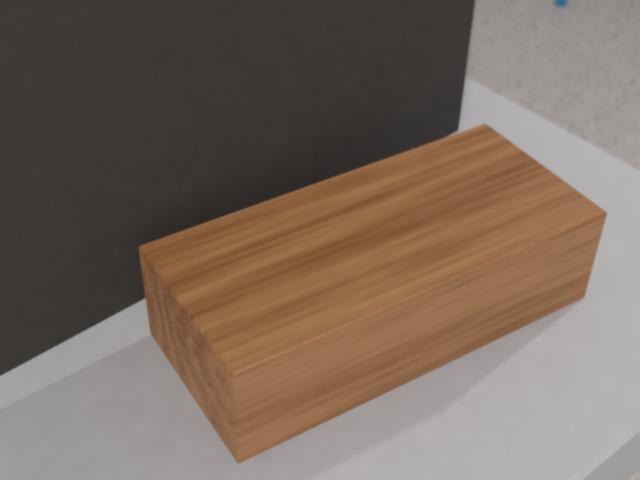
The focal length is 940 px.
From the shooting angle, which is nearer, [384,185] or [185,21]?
[185,21]

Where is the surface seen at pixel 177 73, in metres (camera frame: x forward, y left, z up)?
(0.257, 0.039, 0.045)

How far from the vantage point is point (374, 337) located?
0.807 feet

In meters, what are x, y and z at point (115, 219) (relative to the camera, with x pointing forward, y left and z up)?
(0.268, 0.058, 0.006)

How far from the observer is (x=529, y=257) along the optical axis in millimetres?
265

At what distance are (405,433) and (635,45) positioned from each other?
6.702 feet

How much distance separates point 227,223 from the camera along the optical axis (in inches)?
10.49

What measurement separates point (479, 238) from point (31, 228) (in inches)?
4.78

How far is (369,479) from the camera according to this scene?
243 mm

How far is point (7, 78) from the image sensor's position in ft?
0.728

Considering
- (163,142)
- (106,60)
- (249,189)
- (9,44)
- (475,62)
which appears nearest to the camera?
(9,44)

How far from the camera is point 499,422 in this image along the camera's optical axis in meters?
0.258

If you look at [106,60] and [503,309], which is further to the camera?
[503,309]

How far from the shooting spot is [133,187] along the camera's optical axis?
26.6 centimetres

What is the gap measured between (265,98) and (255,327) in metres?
0.082

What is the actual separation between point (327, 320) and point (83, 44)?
0.091 meters

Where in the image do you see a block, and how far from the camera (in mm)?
(364,282), 248 mm

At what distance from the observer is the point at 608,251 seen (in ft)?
1.031
